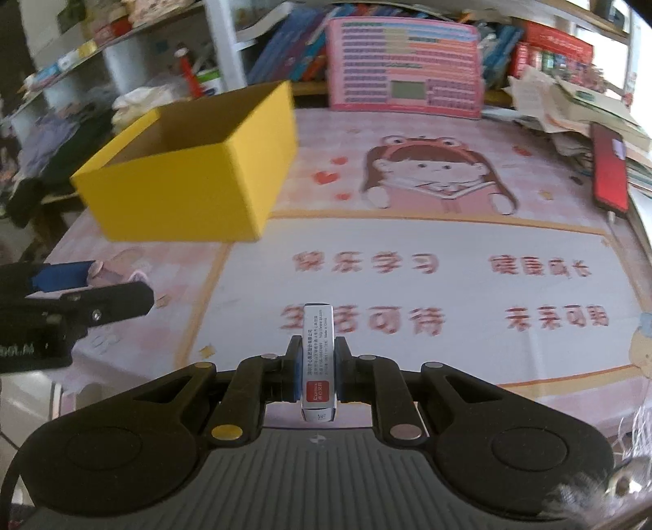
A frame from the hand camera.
How much distance separates the camera from the spot at (478, 347) (inches)? Roughly is fine. 8 inches
Looking at this photo, what's the depth of the spot at (228, 47) (inches)? Roughly is fine. 20 inches
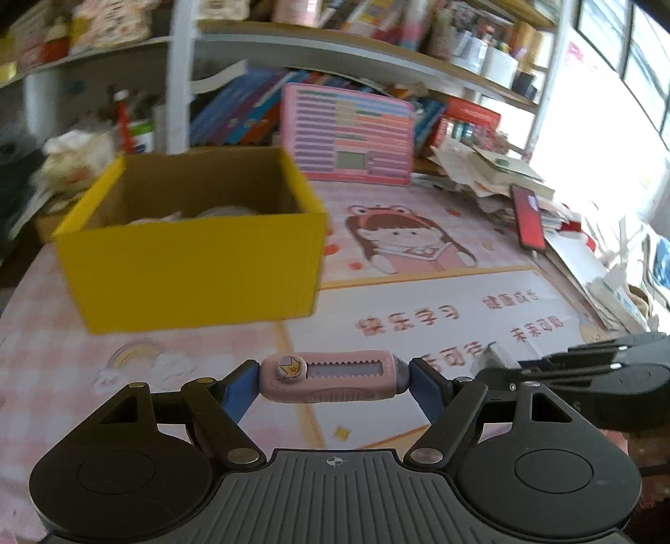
How much distance separates the camera from the spot at (569, 193) (inches)? Roughly is fine. 45 inches
Looking at this photo, what's the depth of the spot at (563, 340) (inches)? Roughly is fine. 14 inches
